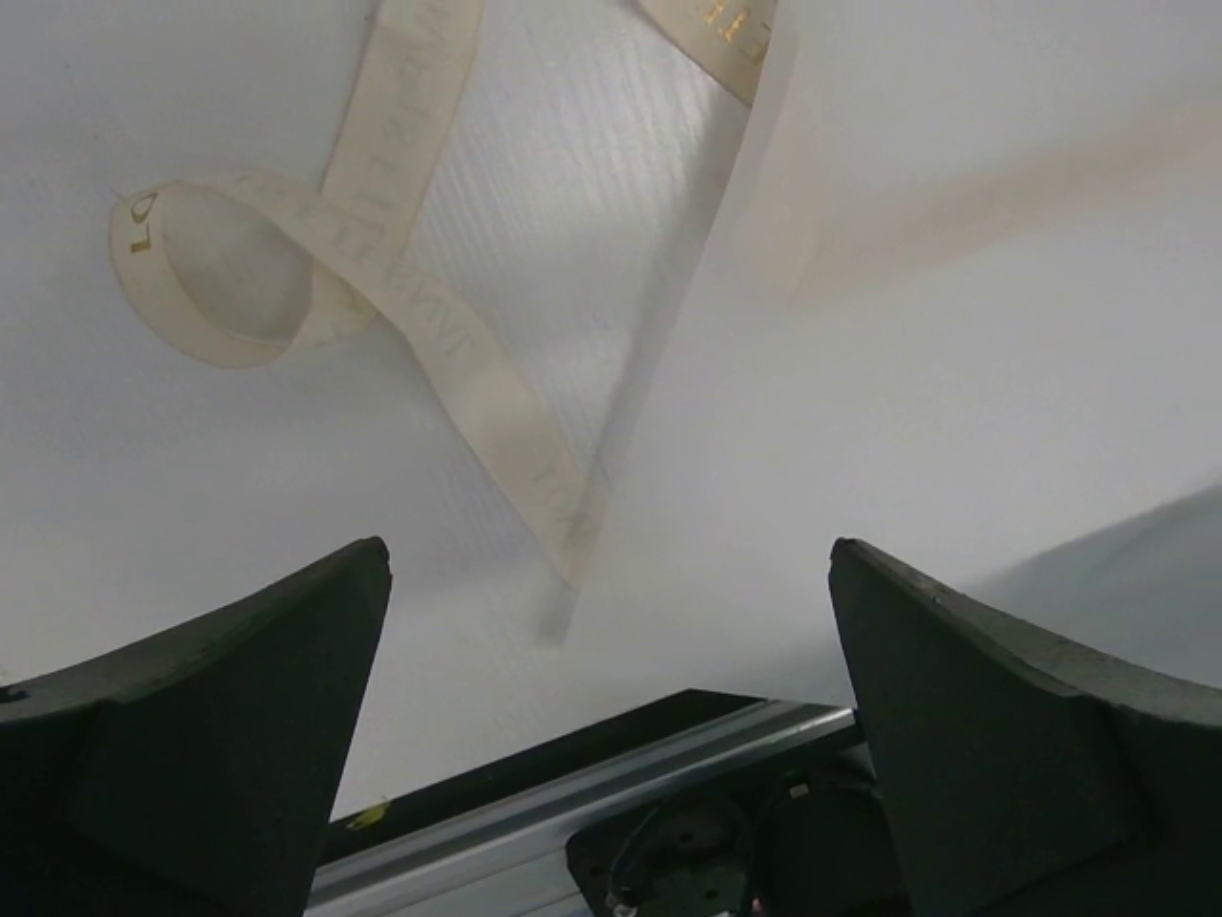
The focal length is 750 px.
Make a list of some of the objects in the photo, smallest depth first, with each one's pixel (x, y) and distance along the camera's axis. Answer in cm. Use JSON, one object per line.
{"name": "beige ribbon", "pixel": [419, 56], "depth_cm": 18.8}
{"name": "translucent plastic sheet", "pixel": [951, 302], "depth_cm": 24.2}

